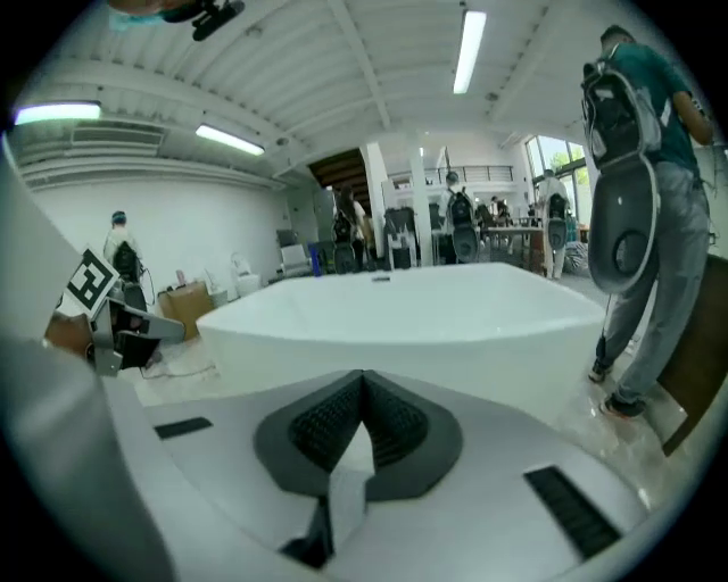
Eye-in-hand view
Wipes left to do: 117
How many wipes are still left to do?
117 wipes
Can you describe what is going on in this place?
Several people wearing backpack-like gear are standing around a bright, white-walled room with long ceiling lights. A large white bathtub sits in the middle, just beyond the gripper. A brown box, chairs and tables can be seen further back.
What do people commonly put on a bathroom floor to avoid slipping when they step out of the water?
A bath mat
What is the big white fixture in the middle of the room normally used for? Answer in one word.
Bathing
How much farther away does pixel (273, 263) sit than the tub near (422, 313)? Round it. Spell it out.
two hundred ninety-two centimetres
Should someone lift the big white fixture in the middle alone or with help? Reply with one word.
Help
